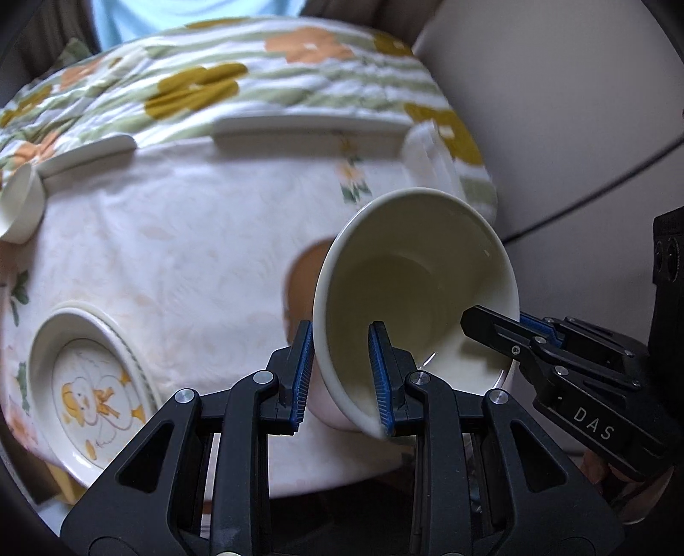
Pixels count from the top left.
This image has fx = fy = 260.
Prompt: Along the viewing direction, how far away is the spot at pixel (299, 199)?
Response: 29.1 centimeters.

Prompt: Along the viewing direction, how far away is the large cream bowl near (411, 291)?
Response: 15.4 centimeters.

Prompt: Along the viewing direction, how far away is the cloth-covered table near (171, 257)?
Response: 23.2 centimeters.

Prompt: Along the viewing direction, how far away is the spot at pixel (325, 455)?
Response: 20.6 centimeters.

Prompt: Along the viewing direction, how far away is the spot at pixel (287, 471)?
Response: 19.1 centimeters.

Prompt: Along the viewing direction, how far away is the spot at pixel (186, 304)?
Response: 22.3 centimeters.

